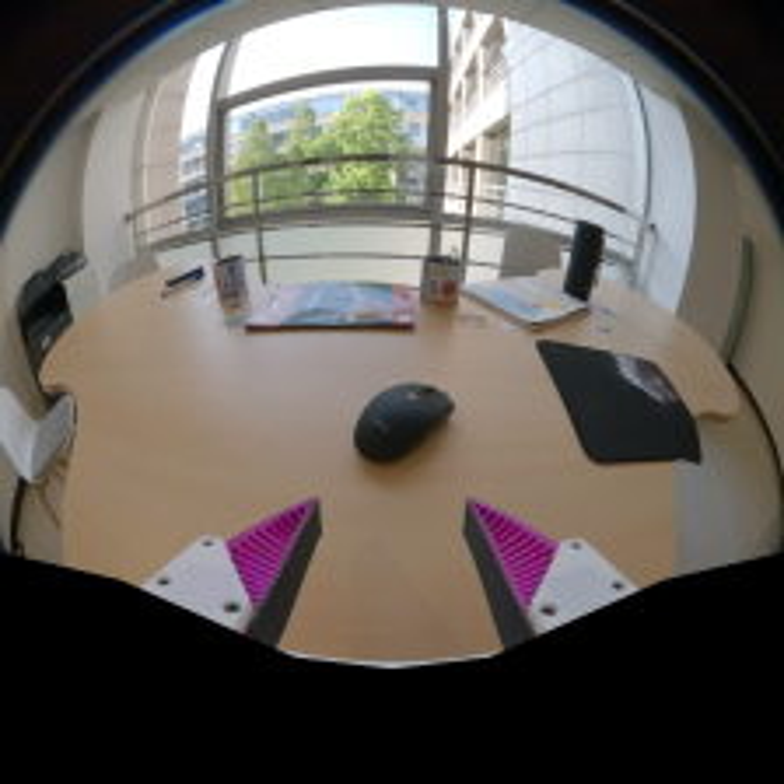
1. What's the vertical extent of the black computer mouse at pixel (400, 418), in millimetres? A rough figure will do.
~32 millimeters
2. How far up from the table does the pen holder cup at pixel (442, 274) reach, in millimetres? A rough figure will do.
~83 millimeters
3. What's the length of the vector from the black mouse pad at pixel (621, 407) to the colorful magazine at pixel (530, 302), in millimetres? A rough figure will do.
~310 millimeters
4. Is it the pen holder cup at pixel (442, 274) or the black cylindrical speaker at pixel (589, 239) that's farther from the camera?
the black cylindrical speaker
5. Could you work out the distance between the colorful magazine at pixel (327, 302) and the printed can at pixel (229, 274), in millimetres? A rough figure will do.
~234 millimeters
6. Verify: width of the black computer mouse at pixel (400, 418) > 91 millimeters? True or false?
false
